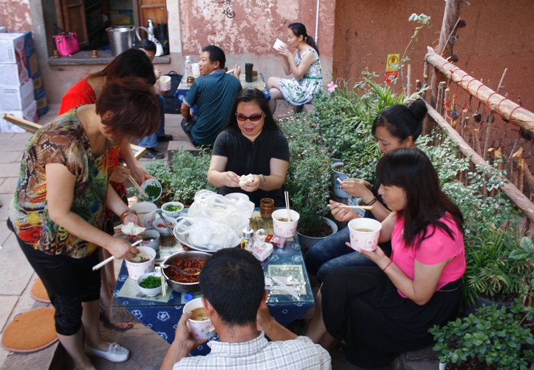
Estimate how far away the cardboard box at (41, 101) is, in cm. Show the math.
Edge pixels: (40, 93), (43, 107)
Real size ~ 25.5 cm
Apparent size = sqrt((43 - 40)**2 + (107 - 93)**2) = 14 px
Focal length ~ 440 px
Depth = focal length * real size / apparent size = 440 * 25.5 / 14 = 801.4 cm
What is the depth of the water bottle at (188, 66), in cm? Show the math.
Edge pixels: (186, 55), (188, 77)
Real size ~ 32.5 cm
Apparent size = sqrt((188 - 186)**2 + (77 - 55)**2) = 22 px
Depth = focal length * real size / apparent size = 440 * 32.5 / 22 = 650.0 cm
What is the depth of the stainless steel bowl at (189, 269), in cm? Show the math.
Edge pixels: (161, 273), (210, 255)
Real size ~ 27.3 cm
Apparent size = sqrt((210 - 161)**2 + (273 - 255)**2) = 52 px
Depth = focal length * real size / apparent size = 440 * 27.3 / 52 = 231.0 cm
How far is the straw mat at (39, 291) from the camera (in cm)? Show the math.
Edge pixels: (38, 277), (48, 303)
Real size ~ 21.6 cm
Apparent size = sqrt((48 - 38)**2 + (303 - 277)**2) = 28 px
Depth = focal length * real size / apparent size = 440 * 21.6 / 28 = 339.4 cm
